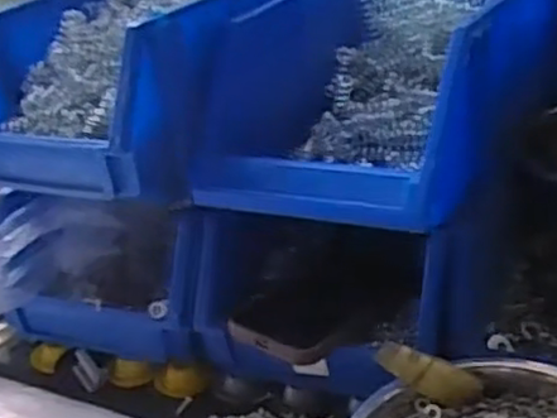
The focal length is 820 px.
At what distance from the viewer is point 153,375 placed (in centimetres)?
71.0

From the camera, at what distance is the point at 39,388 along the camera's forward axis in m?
0.74

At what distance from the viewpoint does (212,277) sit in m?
0.66

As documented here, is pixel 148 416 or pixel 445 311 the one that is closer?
pixel 445 311

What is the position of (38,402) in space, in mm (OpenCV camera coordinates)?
(-199, 164, 719)

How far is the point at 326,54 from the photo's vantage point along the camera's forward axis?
0.74 meters

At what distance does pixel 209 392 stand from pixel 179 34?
0.933 ft

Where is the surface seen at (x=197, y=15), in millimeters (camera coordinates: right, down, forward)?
(-59, -145, 640)

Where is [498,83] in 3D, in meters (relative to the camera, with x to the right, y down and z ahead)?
(0.164, -0.094, 0.600)

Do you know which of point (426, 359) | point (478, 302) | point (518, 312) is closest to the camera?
point (426, 359)

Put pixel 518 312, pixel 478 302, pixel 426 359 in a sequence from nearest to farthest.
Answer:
pixel 426 359
pixel 478 302
pixel 518 312

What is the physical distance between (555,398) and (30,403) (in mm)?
435

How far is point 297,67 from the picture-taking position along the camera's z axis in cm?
71.2

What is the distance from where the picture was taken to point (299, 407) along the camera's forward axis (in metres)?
0.65

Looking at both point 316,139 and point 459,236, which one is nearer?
point 459,236

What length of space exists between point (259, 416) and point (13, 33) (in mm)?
383

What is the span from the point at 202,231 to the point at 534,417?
0.29 metres

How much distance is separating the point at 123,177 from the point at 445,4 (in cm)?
33.4

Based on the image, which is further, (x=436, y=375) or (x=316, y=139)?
(x=316, y=139)

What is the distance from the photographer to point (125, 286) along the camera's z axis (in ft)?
2.37

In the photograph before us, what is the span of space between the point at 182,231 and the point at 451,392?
25.0 centimetres

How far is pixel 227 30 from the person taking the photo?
0.66m

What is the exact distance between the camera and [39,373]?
29.59 inches
